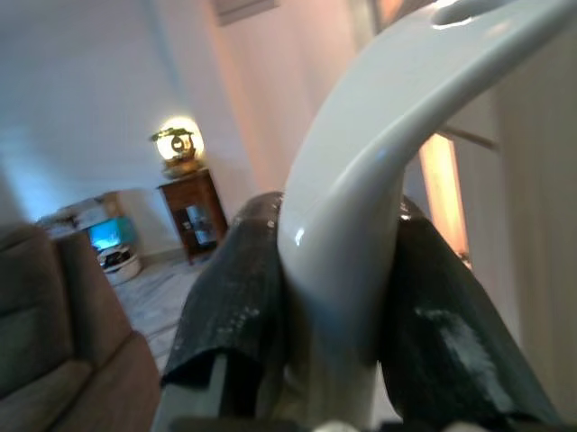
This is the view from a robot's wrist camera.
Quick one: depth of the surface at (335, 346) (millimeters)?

65 mm.

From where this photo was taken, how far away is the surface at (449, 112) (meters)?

0.077 m.

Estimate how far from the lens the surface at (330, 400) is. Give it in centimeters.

7.2 cm.

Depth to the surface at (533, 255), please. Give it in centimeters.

83.2 cm.

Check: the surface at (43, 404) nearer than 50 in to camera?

Yes.

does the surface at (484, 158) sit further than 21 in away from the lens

Yes.

